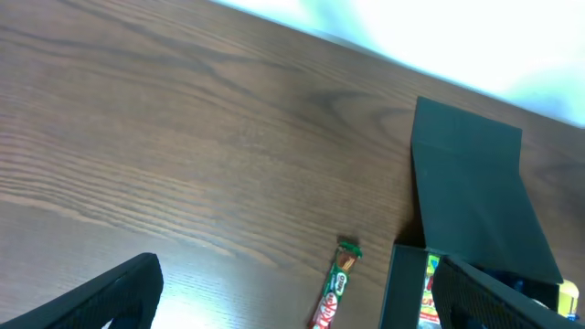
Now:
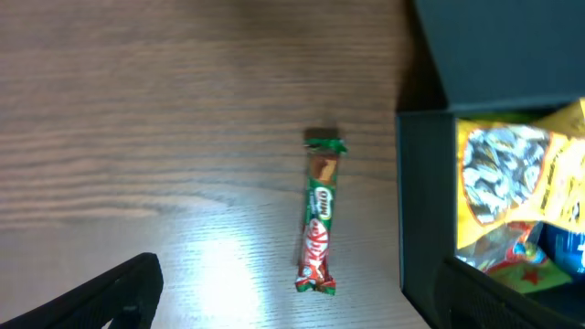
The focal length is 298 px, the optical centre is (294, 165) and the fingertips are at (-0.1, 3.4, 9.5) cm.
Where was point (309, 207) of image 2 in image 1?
[329, 285]
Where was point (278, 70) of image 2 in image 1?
[335, 197]
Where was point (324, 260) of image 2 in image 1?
[329, 323]
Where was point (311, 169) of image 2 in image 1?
[337, 260]
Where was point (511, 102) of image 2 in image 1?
[462, 256]
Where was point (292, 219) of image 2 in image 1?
[313, 291]
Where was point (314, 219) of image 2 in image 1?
[331, 293]
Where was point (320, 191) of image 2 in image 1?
[340, 275]
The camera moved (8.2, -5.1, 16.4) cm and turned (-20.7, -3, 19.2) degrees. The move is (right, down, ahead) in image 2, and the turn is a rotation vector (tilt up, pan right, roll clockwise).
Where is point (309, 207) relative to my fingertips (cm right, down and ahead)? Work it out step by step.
Same point in image 1: (329, 285)
Lens distortion: small
With the camera's turn undone = (329, 285) rotated by (20.7, 3, -19.2) degrees = (360, 155)
Shift in y = 155 − 207 = -52 px
Pixels from centre = 155 − 165 = -10 px
Depth = (focal length × move down − pixels from centre × move ahead) / shift = (298 × (-5.1) − (-10) × 16.4) / (-52) = (-1519.8 − (-164)) / (-52) = -1355.8 / (-52) = 26.1 cm
Right of the camera = (x − centre x) × depth / focal length = (309 − 294) × 26.1 / 298 = 1.3 cm
Down from the camera = (y − centre y) × depth / focal length = (207 − 165) × 26.1 / 298 = 3.7 cm
Offset = (right, down, depth) − fingertips = (1.3, 3.7, 26.1) − (-0.1, 3.4, 9.5) = (1.4, 0.3, 16.6) cm
Between the fingers? no
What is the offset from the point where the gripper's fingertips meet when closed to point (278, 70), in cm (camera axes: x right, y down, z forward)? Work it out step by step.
Same point in image 1: (335, 197)
Lens distortion: small
With the camera's turn undone = (335, 197) rotated by (20.7, 3, -19.2) degrees = (343, 70)
Shift in x = 343 − 278 = 65 px
Pixels from centre = 343 − 294 = 49 px
Depth = (focal length × move right − pixels from centre × move ahead) / shift = (298 × 8.2 − 49 × 16.4) / 65 = (2443.6 − 803.6) / 65 = 1640 / 65 = 25.2 cm
Right of the camera = (x − centre x) × depth / focal length = (278 − 294) × 25.2 / 298 = -1.4 cm
Down from the camera = (y − centre y) × depth / focal length = (70 − 165) × 25.2 / 298 = -8.0 cm
Offset = (right, down, depth) − fingertips = (-1.4, -8.0, 25.2) − (-0.1, 3.4, 9.5) = (-1.3, -11.4, 15.7) cm
Between the fingers? no
